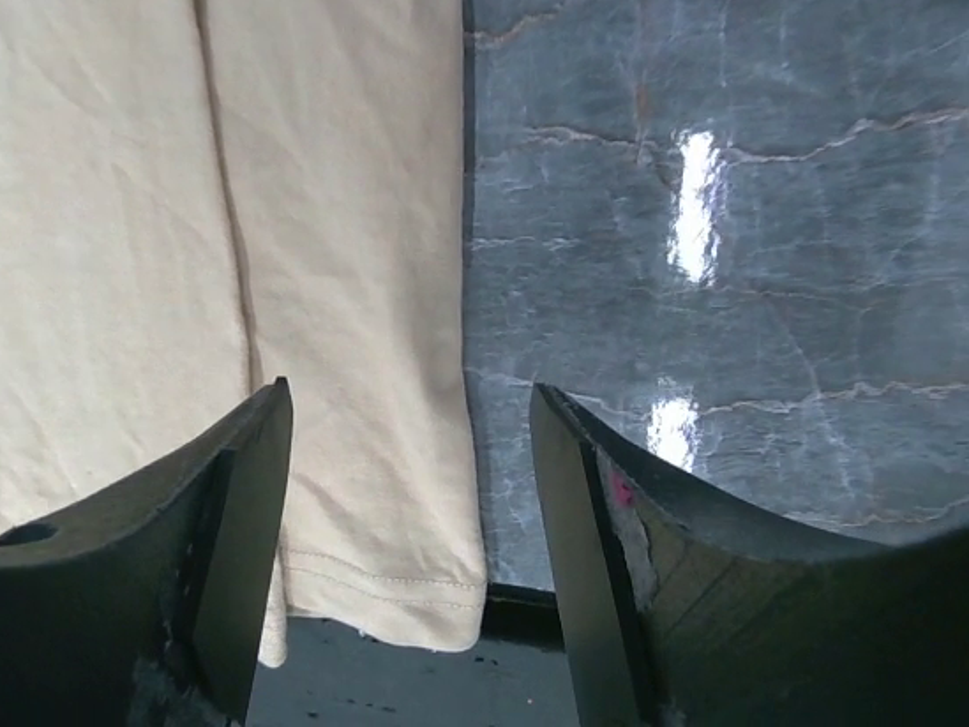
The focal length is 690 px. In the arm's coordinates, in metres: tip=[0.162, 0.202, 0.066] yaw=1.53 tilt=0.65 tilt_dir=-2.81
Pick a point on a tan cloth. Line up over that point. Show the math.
Tan cloth: at (161, 196)
Going straight down, the gripper lands at: (461, 327)
Gap right in the picture ~ -0.094 m
Gap up in the picture ~ 0.035 m
Picture right, in the arm's axes = (cos(yaw), sin(yaw)) = (cos(1.53), sin(1.53)) = (0.041, 0.999)
Picture up, in the arm's axes = (-sin(yaw), cos(yaw)) = (-0.999, 0.041)
Move = gap right * picture right + gap up * picture up = -0.094 * (0.041, 0.999) + 0.035 * (-0.999, 0.041) = (-0.039, -0.092) m
Goal = tip + move = (0.162, 0.202) + (-0.039, -0.092) = (0.123, 0.110) m
Distance to move = sqrt((-0.039)**2 + (-0.092)**2) = 0.100 m
Lined up before moving (within 0.02 m)? 0.100 >= 0.02, so no
